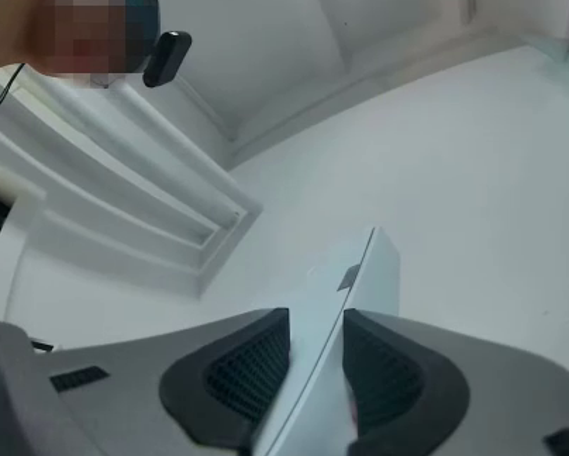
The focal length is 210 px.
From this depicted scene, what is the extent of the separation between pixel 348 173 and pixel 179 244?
3.213 ft

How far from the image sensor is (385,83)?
127.4 cm

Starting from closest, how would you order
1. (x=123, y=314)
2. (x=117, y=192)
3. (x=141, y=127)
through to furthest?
(x=141, y=127) < (x=123, y=314) < (x=117, y=192)

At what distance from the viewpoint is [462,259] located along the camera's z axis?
59.8 cm

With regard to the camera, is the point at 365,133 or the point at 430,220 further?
the point at 365,133

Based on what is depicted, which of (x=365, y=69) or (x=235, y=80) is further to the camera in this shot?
(x=235, y=80)

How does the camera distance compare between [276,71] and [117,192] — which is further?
[276,71]

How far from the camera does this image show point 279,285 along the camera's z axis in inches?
36.53

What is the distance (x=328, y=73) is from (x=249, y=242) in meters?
1.50

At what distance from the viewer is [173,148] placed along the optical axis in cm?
76.7

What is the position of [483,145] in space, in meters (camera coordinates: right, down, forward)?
(0.868, -0.344, 0.655)

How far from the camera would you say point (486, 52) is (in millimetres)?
904

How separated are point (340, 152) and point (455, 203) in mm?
604

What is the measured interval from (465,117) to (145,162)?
1.48 m

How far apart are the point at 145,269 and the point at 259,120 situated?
1445 millimetres

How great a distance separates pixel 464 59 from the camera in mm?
1002

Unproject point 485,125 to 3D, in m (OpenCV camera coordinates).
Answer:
(0.930, -0.460, 0.670)

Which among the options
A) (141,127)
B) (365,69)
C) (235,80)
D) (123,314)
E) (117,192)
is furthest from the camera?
(235,80)

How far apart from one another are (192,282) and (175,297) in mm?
130

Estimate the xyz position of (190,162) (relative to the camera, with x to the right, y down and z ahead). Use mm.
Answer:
(-396, -265, 839)

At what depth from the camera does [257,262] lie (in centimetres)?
103.0

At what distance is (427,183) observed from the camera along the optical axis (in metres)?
0.75

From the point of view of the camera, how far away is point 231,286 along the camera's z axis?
105.3cm
